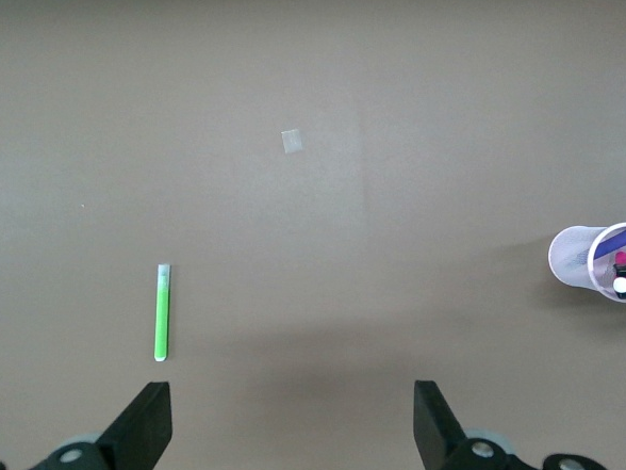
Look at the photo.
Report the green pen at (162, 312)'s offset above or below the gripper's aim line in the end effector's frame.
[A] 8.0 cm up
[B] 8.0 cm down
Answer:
[B] 8.0 cm down
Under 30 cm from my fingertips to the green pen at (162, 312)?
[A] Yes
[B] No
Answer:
[B] No
